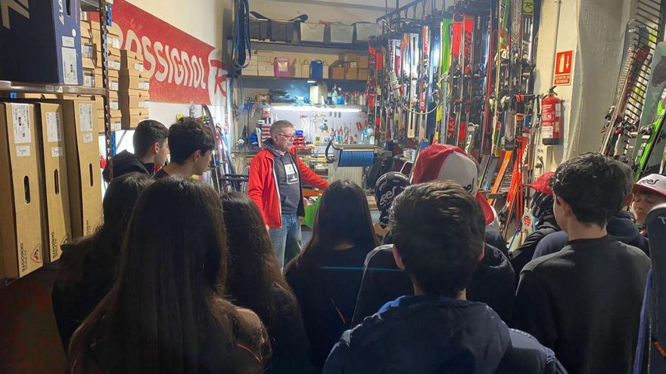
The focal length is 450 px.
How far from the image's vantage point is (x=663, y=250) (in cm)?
97

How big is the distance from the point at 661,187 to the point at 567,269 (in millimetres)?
949

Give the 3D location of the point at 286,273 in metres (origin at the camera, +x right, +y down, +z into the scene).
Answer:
(-0.19, 0.35, 1.81)

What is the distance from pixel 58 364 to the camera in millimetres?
1866

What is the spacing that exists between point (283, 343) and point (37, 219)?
3.05ft

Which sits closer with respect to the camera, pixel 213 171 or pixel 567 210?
pixel 567 210

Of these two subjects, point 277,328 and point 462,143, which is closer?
point 277,328

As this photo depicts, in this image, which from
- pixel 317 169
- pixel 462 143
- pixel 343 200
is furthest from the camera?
pixel 317 169

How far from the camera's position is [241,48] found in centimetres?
694

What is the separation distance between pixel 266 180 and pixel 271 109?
434cm

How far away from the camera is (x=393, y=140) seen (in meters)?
6.84

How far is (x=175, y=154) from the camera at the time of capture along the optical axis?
2559 mm

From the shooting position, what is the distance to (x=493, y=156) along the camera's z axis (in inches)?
169

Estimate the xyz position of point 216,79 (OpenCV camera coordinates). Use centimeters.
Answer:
(-166, -154, 641)

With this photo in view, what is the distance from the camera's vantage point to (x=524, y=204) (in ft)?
12.0

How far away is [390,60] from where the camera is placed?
6723 millimetres

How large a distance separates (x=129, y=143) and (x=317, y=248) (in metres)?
2.15

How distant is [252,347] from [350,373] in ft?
0.99

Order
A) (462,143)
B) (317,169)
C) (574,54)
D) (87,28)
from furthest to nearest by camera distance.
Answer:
(317,169) → (462,143) → (574,54) → (87,28)

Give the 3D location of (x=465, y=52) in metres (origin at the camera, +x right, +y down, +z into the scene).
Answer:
(1.38, -1.40, 4.67)

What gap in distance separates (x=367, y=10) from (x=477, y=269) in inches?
313

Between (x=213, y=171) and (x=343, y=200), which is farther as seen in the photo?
(x=213, y=171)

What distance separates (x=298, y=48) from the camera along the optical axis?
7.97 metres
